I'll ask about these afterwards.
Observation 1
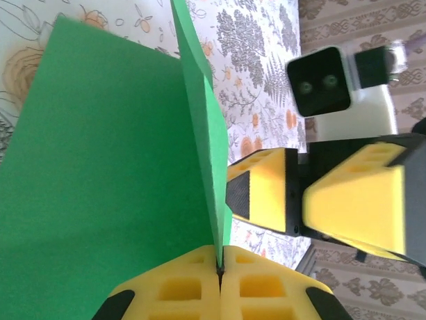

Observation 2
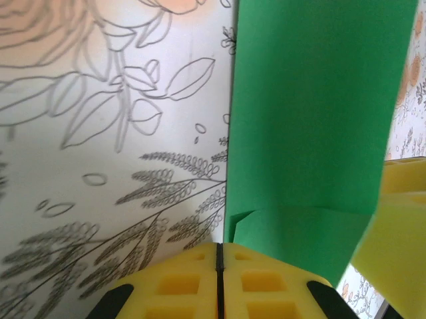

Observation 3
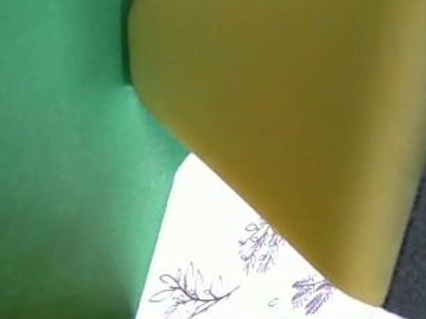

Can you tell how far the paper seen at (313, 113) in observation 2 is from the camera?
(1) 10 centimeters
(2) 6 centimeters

(1)

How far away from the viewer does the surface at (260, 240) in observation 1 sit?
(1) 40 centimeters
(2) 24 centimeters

(1)

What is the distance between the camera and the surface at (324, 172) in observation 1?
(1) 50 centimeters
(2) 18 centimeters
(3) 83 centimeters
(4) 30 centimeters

(2)

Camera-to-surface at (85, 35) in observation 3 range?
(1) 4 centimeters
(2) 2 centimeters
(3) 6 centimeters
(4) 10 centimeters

(3)

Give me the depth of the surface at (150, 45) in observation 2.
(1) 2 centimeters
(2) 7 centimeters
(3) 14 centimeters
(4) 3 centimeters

(2)

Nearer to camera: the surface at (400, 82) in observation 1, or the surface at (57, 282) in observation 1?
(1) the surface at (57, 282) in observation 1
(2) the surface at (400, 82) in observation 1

(1)

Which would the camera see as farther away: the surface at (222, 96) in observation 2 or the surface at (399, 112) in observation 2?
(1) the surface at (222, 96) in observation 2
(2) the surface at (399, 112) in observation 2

(2)

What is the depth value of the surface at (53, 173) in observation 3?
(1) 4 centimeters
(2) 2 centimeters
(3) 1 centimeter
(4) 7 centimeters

(4)

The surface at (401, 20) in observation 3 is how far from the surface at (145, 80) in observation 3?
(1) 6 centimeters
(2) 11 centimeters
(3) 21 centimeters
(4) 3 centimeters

(4)

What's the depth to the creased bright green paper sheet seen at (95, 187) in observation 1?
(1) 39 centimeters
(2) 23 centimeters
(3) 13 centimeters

(3)

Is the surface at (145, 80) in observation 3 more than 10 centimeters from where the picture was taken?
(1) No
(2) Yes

(1)

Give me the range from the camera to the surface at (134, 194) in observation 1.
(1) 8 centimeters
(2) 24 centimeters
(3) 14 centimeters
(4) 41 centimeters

(3)

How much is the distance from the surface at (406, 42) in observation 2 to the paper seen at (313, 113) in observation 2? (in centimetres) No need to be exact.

4 centimeters

